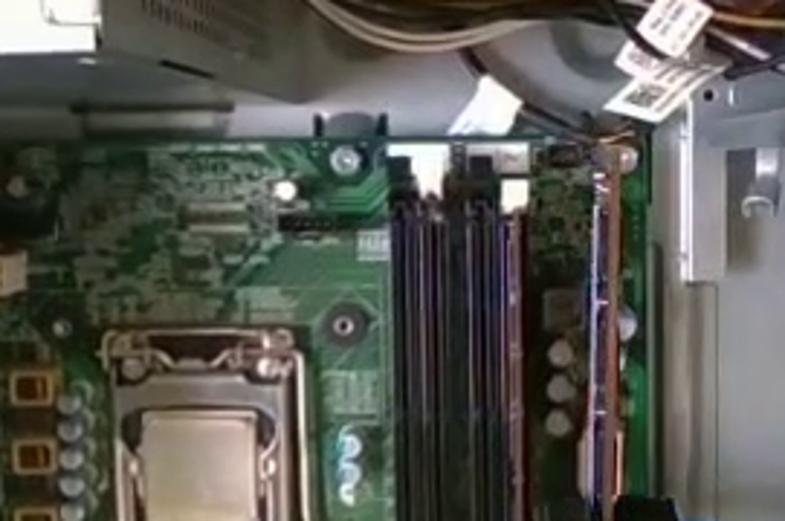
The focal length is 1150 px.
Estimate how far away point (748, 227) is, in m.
0.319
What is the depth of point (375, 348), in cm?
30.5
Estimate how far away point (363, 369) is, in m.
0.305
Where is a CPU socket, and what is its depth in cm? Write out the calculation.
Location: (215, 476)
Edge pixels: (118, 466), (309, 453)
Size in the image = √((309 - 118)² + (466 - 453)²) = 191 px
Physical size ≈ 5.0 cm
Depth = focal length · physical size / size in the image = 1150 · 5.0 / 191 = 30.1 cm
